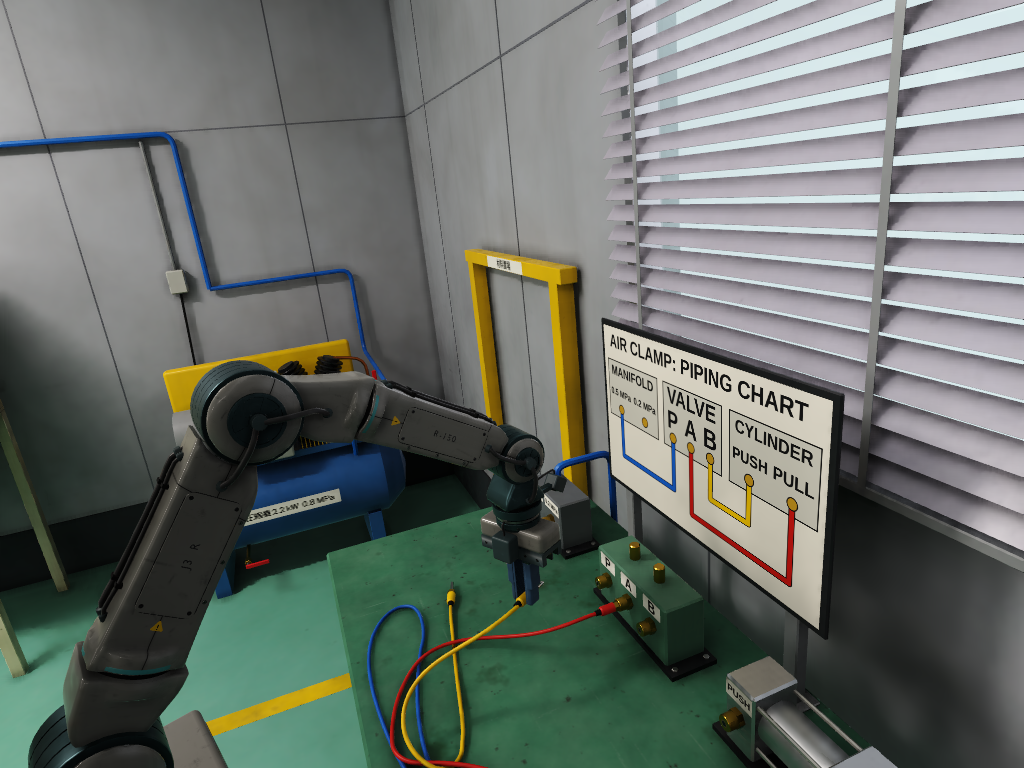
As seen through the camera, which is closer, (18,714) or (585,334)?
(585,334)

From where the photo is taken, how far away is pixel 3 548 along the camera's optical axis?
276.1cm

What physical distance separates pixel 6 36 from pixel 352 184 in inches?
52.86

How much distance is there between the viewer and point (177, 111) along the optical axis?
259.3cm

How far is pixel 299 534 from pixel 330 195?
1.625 metres

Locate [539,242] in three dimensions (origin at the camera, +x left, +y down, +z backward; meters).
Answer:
(-0.079, -0.405, -1.779)

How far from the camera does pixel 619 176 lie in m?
1.216

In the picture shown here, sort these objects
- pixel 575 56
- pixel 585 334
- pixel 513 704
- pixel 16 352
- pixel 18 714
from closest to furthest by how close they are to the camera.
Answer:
pixel 513 704 → pixel 575 56 → pixel 585 334 → pixel 18 714 → pixel 16 352

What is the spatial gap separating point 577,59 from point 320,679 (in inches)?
79.40

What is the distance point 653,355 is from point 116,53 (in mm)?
2654

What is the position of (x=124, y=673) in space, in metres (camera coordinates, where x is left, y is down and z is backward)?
(0.365, 0.273, -0.585)

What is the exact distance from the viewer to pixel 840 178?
0.772m

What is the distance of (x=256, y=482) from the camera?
2.100ft

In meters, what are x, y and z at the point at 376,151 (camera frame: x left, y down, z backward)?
(0.636, -1.091, -2.916)

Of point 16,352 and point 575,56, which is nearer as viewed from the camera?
point 575,56

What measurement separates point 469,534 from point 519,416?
93.3 cm

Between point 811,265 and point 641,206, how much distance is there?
0.422 metres

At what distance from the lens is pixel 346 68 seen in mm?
2782

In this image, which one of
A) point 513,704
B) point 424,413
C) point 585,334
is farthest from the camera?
point 585,334

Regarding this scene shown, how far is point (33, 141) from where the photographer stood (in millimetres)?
2415

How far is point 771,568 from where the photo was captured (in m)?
0.824

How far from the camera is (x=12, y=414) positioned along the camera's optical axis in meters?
2.652

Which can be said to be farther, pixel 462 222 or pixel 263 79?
pixel 263 79
